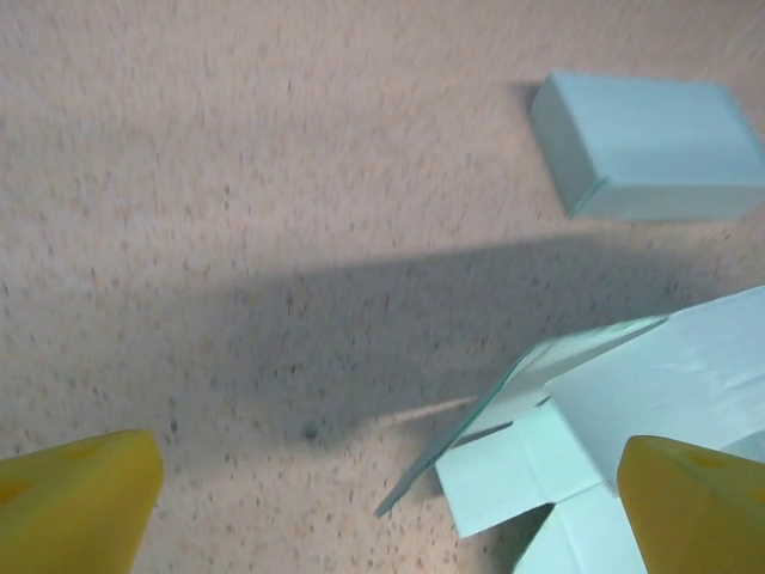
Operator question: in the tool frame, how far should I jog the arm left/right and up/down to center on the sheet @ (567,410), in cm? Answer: Right 5.8 cm and down 3.2 cm.
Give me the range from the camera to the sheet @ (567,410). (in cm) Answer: 15.1 cm.
